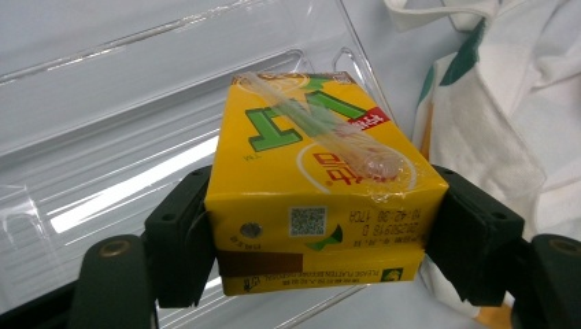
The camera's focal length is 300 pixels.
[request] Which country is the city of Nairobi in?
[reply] Nairobi is in Kenya.
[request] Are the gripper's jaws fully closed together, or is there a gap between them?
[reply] Open, with a gap between them
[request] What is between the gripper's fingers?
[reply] A yellow drink carton
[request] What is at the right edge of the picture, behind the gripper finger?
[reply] White cloth with green and orange parts
[request] From where the camera stands, is the spot at (474, 117) or the yellow carton at (318, 185) closer?
[reply] the yellow carton at (318, 185)
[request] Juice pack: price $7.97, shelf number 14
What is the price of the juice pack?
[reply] $7.97
